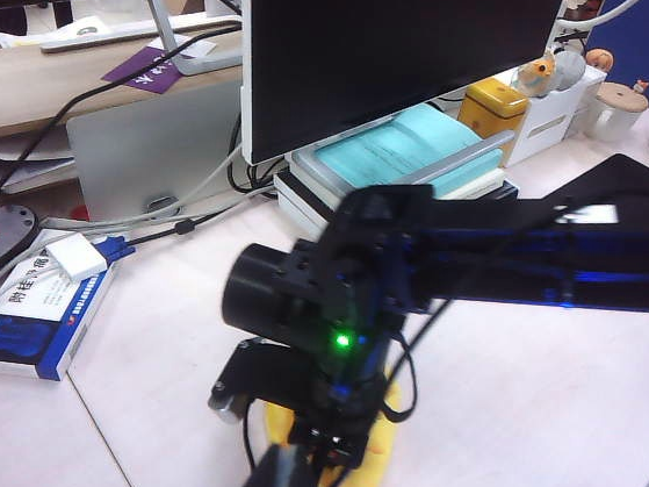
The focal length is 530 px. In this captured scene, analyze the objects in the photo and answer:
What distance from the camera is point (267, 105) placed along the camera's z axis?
1.561ft

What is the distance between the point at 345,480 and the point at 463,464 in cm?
14.2

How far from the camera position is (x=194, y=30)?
2.757 ft

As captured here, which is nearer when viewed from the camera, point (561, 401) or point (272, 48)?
point (272, 48)

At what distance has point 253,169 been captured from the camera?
745mm

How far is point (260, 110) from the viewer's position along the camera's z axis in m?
0.47

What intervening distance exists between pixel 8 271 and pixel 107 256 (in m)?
0.10

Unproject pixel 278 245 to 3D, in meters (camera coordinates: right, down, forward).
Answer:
(-0.061, 0.003, 0.692)

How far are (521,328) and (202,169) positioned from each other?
45.7 centimetres

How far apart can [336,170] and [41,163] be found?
1.145 feet

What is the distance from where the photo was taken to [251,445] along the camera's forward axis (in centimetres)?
48.9

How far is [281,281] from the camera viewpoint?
1.087ft

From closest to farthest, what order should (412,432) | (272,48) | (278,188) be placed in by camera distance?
(272,48)
(412,432)
(278,188)

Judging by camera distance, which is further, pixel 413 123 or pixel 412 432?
pixel 413 123

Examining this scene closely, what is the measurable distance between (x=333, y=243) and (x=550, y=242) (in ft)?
0.36

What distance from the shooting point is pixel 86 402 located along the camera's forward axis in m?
0.51

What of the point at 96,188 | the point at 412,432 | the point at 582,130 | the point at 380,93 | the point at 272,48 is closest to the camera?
the point at 272,48

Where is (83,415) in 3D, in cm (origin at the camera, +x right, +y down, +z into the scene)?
(-22.3, 15.9, 49.6)

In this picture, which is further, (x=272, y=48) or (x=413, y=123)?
(x=413, y=123)

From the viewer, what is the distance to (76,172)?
2.158 ft

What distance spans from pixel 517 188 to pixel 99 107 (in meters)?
0.56

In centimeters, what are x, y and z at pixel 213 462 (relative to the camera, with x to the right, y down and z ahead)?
(-9.9, 19.5, 47.5)

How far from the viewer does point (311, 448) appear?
391 mm
